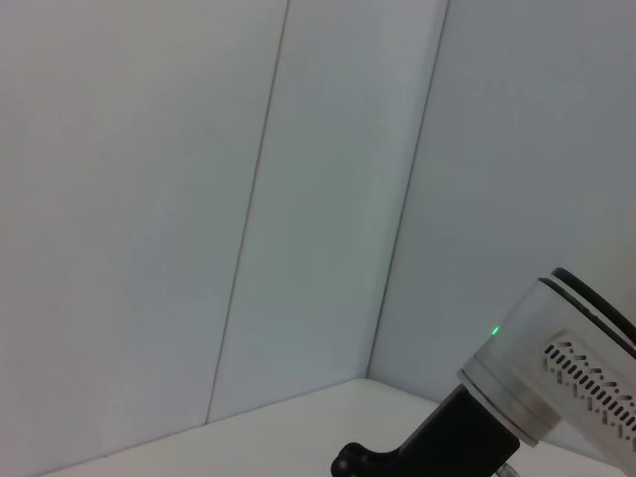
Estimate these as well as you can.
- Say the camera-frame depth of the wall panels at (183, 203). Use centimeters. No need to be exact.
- 65 centimeters
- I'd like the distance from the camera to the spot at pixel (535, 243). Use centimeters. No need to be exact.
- 98 centimeters
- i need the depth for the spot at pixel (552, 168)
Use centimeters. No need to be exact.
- 97 centimeters
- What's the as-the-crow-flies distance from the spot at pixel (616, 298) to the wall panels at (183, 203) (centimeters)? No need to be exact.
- 39 centimeters
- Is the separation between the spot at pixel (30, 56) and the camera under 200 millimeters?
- No
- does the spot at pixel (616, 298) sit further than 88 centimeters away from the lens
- No
